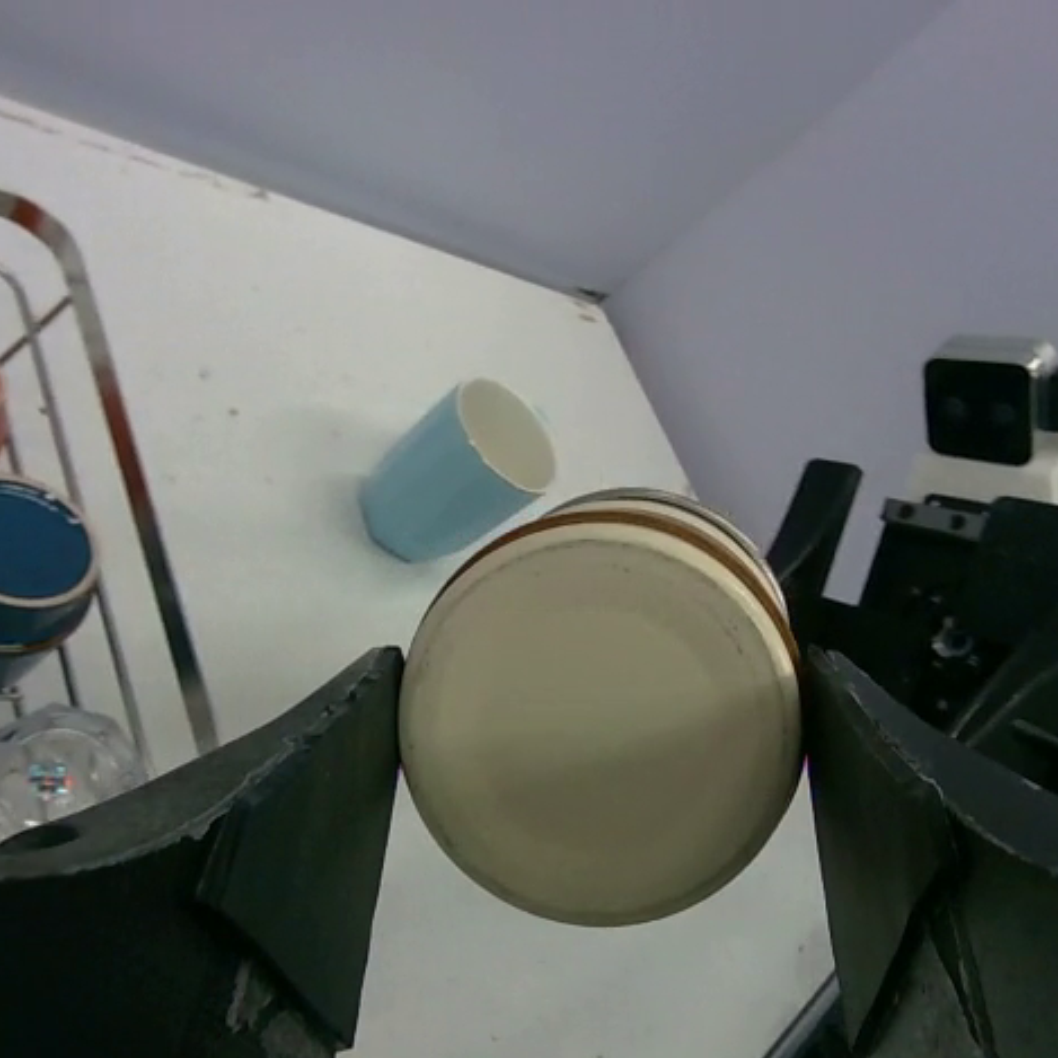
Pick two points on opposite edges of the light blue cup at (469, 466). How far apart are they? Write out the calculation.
True size: about 12.6 cm
Opposite edges: (384, 547), (531, 409)
Apparent size = sqrt((531 - 384)^2 + (547 - 409)^2) = 202 px
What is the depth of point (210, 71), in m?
0.57
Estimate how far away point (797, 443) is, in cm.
96.0
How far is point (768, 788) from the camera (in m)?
0.12
